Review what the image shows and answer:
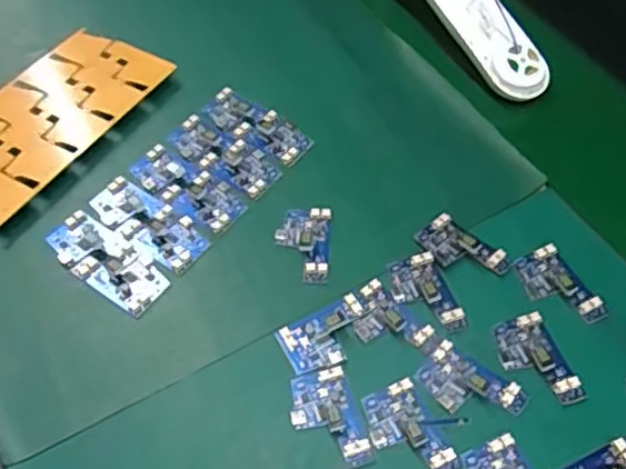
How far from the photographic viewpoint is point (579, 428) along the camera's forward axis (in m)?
0.38

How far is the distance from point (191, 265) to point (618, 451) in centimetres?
27.7

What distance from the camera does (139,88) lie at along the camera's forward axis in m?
0.54

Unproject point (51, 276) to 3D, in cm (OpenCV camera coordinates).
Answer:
(-16.8, 2.7, 44.9)

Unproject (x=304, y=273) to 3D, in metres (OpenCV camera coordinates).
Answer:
(-0.005, 0.025, 0.443)

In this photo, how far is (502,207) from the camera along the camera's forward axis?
47.7 cm

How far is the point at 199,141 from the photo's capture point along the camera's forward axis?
0.51m

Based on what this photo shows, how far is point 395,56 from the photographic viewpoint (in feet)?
1.90

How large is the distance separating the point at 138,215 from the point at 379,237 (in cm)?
16.5

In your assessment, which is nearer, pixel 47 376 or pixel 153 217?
pixel 47 376

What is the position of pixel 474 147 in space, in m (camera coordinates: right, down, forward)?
(0.123, -0.066, 0.517)

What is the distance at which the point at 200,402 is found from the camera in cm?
39.5

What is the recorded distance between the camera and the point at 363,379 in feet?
1.31

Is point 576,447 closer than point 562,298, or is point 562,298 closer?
point 576,447

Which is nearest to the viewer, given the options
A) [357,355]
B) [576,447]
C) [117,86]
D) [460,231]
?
[576,447]

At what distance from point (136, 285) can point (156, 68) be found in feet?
0.64

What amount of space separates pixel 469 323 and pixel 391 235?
3.22 inches

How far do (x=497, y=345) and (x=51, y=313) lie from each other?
274 mm

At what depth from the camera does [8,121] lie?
0.52 m

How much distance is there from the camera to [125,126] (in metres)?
0.53

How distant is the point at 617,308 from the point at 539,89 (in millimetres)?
203

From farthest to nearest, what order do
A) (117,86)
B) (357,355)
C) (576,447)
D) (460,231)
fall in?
(117,86), (460,231), (357,355), (576,447)

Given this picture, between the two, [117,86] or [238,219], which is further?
[117,86]
